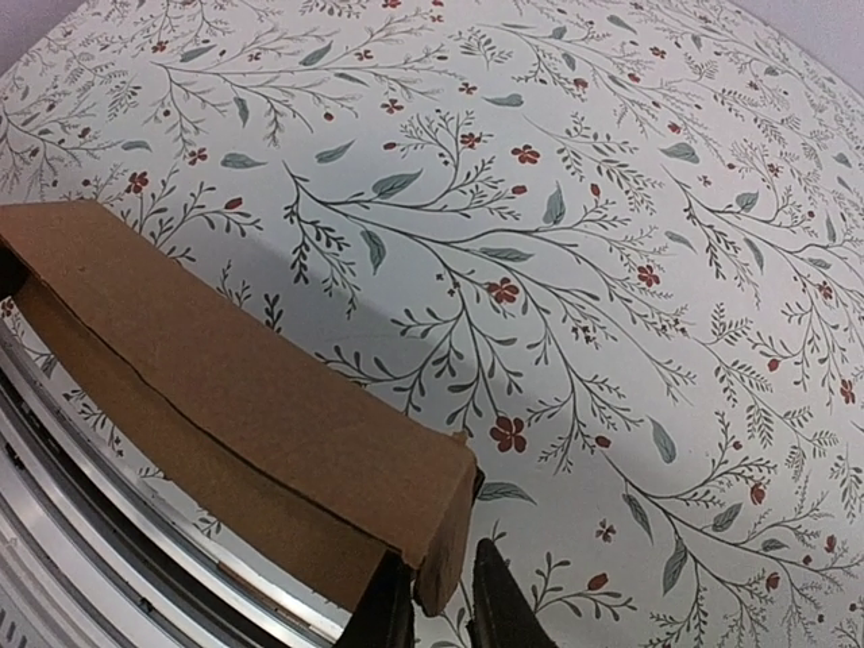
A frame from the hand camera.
**Question:** Relative to the metal rail seen at [81, 540], is a leftward gripper move in the camera view a move away from or toward it?
**Answer:** toward

**Question:** Hand placement for shoving the metal rail seen at [81, 540] toward the gripper: right or left side of it, from the camera's view?
**Answer:** left

**Question:** Which half of the frame is the better place to drop a tool that must not touch the part of the paper box seen at [230, 365], left or right?
**Answer:** right

